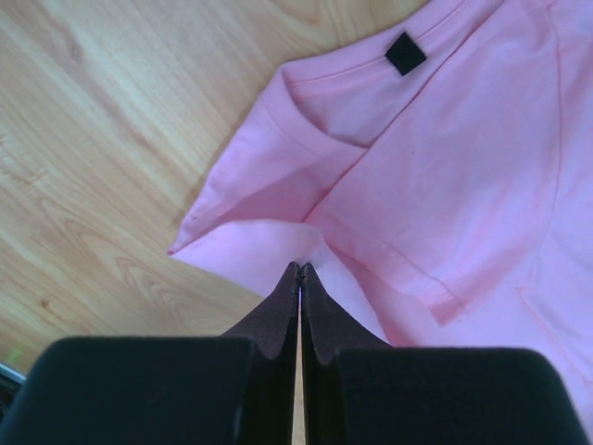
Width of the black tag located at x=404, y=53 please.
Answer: That'd be about 15 mm.
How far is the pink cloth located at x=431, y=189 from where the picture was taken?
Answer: Its depth is about 248 mm.
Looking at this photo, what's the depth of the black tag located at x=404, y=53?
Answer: 200 mm or so.
